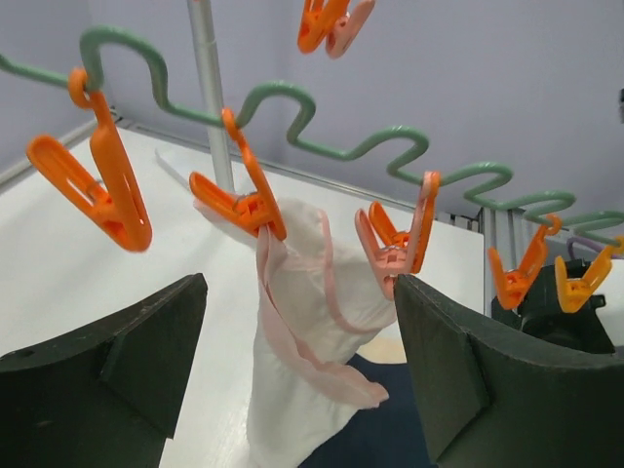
### To approach the orange clip located at (118, 209) from the side facing the pink clip located at (391, 260), do I come in from the left or right, in the camera view?
(A) left (B) right
B

### If the pink clip located at (391, 260) tows the orange clip located at (118, 209) behind it, which way is the pair heading in the image, left or right?
(A) left (B) right
B

